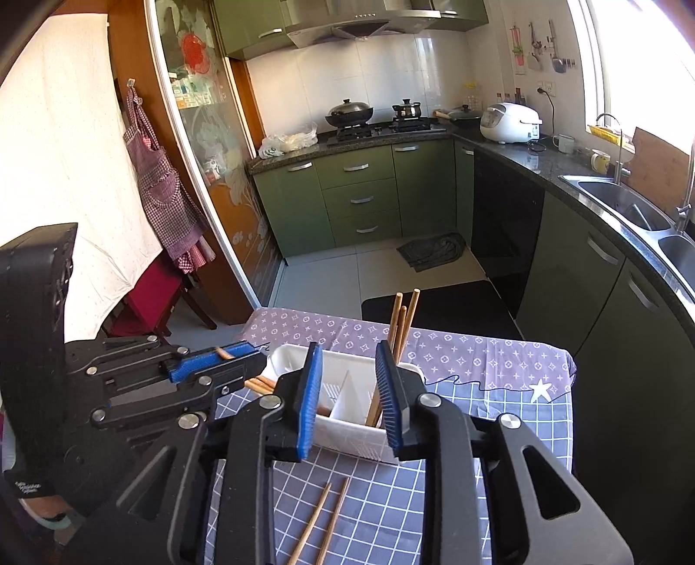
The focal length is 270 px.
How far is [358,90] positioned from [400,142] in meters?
0.675

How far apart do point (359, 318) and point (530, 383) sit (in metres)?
1.175

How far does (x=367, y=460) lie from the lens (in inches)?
11.23

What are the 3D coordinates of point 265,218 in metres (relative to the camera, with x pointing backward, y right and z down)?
(-1.742, -0.546, -0.466)

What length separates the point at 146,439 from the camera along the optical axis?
7.3 centimetres

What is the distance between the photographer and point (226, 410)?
374mm

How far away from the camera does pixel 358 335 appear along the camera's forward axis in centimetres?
44.7

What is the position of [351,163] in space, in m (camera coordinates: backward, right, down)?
(-1.479, 0.036, -0.733)

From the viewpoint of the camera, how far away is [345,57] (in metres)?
1.416

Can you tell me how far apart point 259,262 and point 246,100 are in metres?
1.195

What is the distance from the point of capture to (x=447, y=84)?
59.62 inches

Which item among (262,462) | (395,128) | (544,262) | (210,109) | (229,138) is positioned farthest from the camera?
(395,128)

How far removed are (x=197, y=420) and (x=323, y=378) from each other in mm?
201

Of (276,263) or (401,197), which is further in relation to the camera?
(276,263)

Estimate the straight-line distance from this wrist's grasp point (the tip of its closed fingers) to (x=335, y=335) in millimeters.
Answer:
335

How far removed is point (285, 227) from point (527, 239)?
146.2cm

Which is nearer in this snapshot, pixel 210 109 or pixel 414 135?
pixel 210 109

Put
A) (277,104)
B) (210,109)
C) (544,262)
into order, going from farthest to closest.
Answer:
(277,104), (210,109), (544,262)

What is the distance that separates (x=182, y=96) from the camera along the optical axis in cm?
81.6

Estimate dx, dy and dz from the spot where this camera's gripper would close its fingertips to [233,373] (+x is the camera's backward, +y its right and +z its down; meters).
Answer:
(-0.006, -0.064, 0.012)

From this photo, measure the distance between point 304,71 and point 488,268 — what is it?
185.1 centimetres

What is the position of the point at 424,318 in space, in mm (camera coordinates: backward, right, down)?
(-1340, 408, 165)

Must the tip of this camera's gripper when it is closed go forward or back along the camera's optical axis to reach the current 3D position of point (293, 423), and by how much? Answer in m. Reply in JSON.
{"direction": "back", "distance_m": 0.056}

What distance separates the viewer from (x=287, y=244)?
187.0 centimetres

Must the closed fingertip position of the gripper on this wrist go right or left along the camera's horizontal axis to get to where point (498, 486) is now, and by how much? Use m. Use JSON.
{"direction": "right", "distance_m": 0.040}

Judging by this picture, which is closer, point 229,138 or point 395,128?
point 229,138

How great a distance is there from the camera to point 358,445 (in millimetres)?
231
